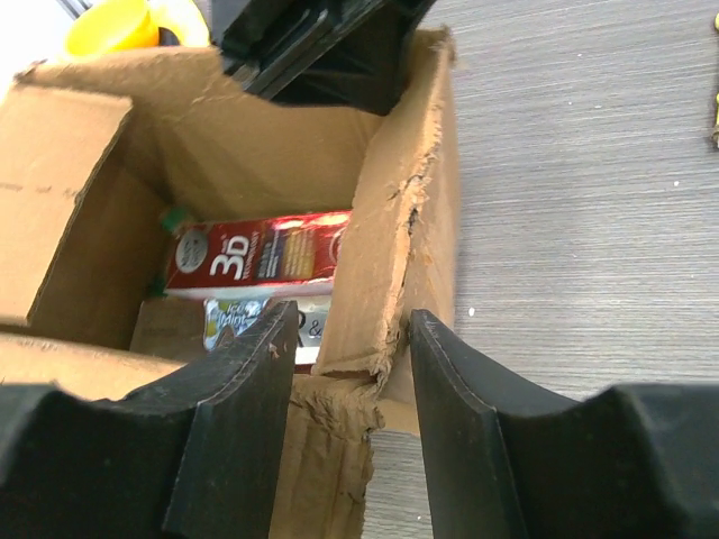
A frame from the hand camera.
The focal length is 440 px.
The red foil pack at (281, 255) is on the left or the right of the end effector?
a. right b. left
b.
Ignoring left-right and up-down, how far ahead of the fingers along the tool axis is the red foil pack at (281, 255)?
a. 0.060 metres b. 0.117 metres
b.
